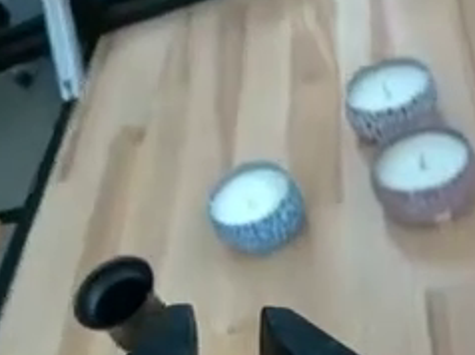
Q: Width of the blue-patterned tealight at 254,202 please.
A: A gripper closing on the blue-patterned tealight at 254,202 needs an opening of about 6.1 cm.
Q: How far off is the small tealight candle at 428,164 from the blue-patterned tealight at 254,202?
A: Straight-line distance, the blue-patterned tealight at 254,202 to the small tealight candle at 428,164: 10.8 cm.
